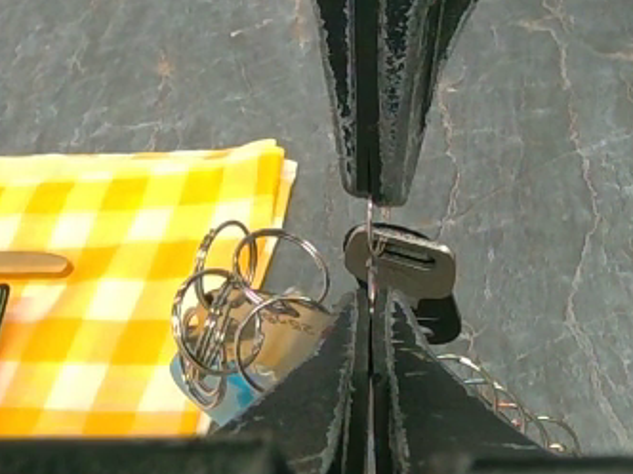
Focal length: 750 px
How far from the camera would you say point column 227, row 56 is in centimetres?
53.1 centimeters, roughly.
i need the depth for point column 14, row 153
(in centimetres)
Around 52.7 centimeters.
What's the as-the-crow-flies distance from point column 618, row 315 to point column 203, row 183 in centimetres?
It comes to 23.9 centimeters.
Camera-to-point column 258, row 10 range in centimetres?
About 55.8 centimeters from the camera.
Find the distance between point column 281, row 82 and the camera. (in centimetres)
Close to 49.2 centimeters.
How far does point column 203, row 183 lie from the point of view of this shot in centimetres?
Point column 203, row 183 sits about 43.6 centimeters away.
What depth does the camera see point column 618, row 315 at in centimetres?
31.5 centimeters from the camera.
